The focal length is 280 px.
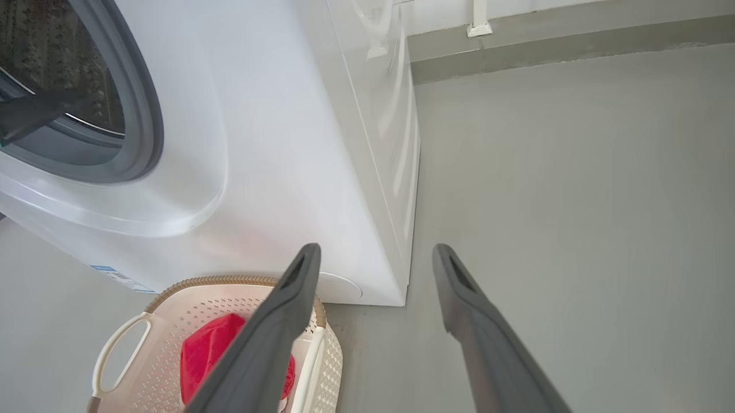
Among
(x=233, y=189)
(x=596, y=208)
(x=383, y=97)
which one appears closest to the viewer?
(x=233, y=189)

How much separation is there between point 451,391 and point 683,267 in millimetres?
376

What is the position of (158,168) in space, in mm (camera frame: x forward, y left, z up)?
(289, 218, 44)

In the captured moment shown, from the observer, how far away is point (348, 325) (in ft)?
1.497

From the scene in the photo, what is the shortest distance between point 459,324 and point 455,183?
0.556m

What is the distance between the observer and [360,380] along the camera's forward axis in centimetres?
40.1

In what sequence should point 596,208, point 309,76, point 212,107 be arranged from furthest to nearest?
point 596,208, point 212,107, point 309,76

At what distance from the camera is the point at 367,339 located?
43.5cm

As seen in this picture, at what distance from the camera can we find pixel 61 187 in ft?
1.135

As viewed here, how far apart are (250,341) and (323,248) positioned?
0.857ft

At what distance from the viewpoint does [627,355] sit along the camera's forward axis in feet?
1.102

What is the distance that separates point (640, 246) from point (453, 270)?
1.683 feet

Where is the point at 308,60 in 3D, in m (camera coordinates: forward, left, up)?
(0.162, 0.034, 0.087)

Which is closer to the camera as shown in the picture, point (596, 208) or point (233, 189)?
point (233, 189)

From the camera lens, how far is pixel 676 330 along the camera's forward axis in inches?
13.27

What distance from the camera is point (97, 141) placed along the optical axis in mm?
356

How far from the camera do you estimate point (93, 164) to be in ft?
1.045

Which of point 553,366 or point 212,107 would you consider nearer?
point 212,107

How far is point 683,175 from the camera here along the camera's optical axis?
1.555 ft

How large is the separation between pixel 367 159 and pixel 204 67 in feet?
0.459

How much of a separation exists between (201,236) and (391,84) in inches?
12.13

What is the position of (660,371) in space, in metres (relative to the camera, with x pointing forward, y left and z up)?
(0.316, -0.348, -0.191)
